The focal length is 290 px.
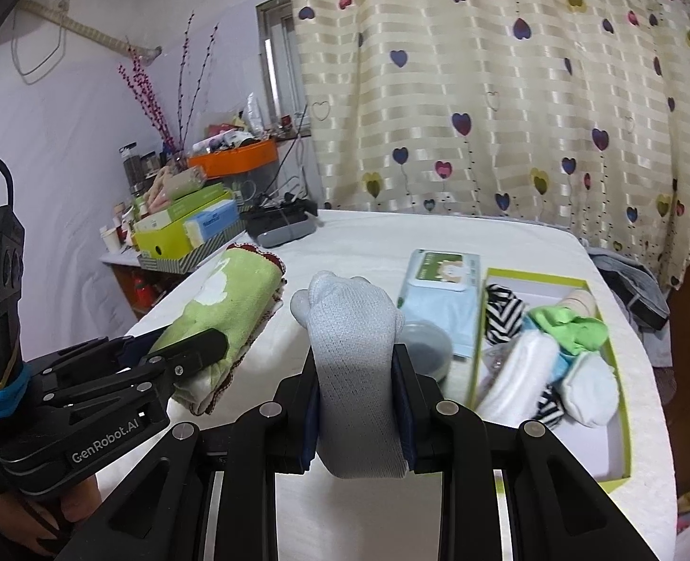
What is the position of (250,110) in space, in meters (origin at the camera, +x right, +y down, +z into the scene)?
(-0.322, -0.570, 0.825)

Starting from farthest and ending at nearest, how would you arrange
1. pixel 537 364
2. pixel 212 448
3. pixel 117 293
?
pixel 117 293
pixel 537 364
pixel 212 448

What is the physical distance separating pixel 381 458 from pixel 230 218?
2.320ft

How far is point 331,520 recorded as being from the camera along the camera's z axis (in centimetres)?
16.6

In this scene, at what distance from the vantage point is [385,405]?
0.093m

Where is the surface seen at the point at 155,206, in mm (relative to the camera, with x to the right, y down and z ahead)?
(-702, -271, 891)

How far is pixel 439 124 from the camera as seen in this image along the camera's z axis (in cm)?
66.5

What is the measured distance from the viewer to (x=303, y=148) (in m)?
0.883

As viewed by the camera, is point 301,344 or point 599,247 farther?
point 599,247

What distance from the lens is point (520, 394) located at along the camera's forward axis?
0.173m

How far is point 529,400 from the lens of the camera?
17.0 cm

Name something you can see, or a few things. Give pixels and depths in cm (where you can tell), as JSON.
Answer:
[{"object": "green-rimmed box", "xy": [621, 379]}, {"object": "rolled grey sock", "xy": [353, 340], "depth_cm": 9.6}, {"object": "clear round lid", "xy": [427, 340]}]

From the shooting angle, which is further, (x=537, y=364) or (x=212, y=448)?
(x=537, y=364)

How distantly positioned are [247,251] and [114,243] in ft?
3.498

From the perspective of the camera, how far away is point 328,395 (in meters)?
0.093

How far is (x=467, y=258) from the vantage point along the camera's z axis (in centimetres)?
34.1

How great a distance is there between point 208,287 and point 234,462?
0.140 m

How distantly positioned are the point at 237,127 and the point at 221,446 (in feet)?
3.300
